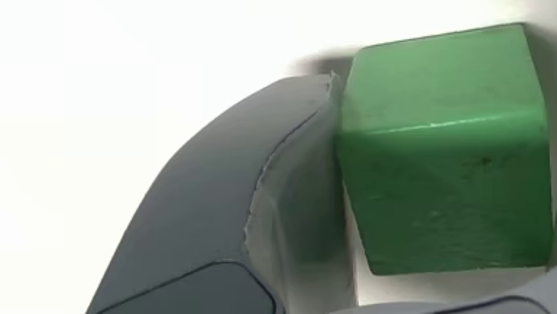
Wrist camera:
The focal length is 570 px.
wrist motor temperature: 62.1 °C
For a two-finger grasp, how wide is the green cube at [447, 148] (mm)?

39 millimetres.

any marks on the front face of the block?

a small dark spot and faint scuffs

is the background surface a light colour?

Yes, it's mostly bright white.

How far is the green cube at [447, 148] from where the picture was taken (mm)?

106 millimetres.

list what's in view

green block, grey gripper fingers, white surface

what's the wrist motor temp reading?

62.1 °C

